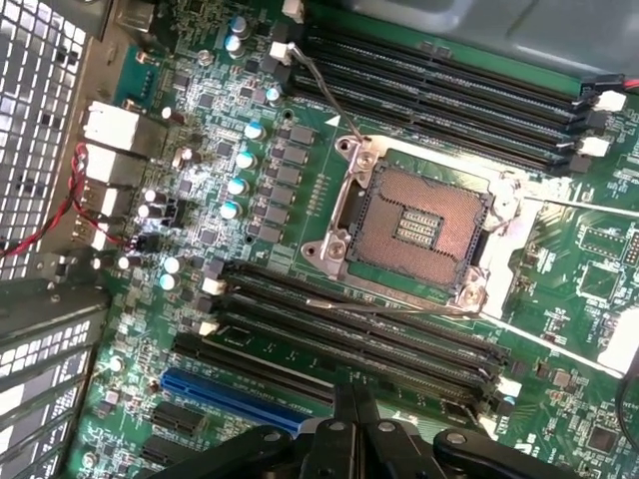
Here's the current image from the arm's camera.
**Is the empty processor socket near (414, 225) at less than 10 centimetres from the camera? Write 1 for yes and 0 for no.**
0

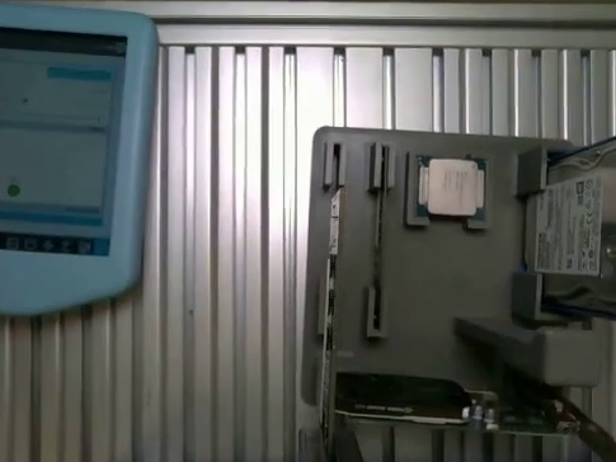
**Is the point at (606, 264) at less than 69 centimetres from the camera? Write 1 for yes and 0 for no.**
1

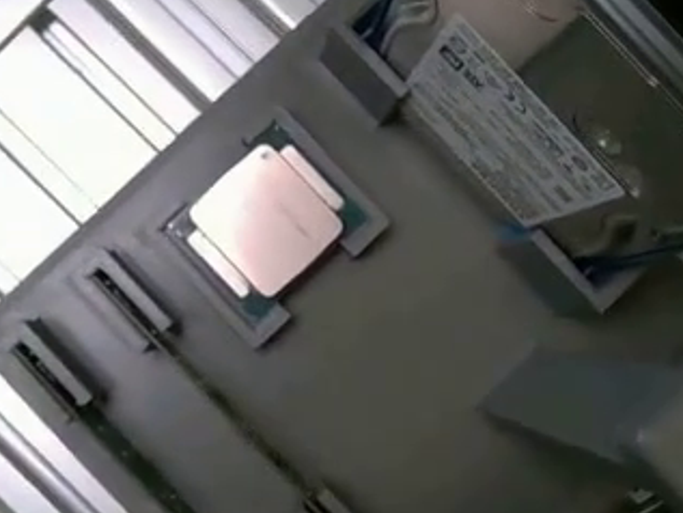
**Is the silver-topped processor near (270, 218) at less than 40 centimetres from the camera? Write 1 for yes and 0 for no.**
1

